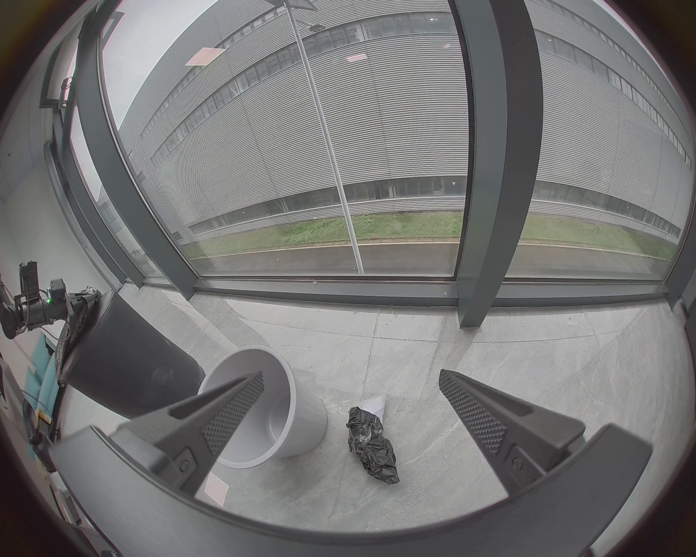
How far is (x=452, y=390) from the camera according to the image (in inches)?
3.07

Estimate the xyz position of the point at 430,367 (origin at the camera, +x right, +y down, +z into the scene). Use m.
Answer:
(0.223, 0.235, 0.458)

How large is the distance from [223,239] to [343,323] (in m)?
0.628

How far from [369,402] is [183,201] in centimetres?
101.1

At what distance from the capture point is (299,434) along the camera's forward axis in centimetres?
25.9

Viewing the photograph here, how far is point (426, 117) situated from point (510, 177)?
225 mm

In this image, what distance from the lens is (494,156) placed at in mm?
238

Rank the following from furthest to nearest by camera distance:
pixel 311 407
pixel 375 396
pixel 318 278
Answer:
pixel 318 278 → pixel 375 396 → pixel 311 407

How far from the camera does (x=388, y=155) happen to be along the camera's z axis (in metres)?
0.389

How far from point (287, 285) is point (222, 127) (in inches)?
24.03

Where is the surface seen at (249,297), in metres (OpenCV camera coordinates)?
(-0.472, 0.080, 0.837)

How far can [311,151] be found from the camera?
0.418 meters

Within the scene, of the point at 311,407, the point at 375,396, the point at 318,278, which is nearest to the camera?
the point at 311,407

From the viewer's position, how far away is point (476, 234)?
373 millimetres

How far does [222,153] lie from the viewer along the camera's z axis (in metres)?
0.448

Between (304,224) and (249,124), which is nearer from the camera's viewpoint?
(249,124)

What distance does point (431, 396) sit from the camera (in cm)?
40.5

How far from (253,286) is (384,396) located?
2.342ft

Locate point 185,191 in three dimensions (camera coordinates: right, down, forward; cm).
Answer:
(-66.6, -36.5, 57.1)

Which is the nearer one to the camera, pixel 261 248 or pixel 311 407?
pixel 311 407

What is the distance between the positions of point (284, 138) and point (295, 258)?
41.4cm

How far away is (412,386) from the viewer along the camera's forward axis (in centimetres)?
43.7

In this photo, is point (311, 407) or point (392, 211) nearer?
point (311, 407)
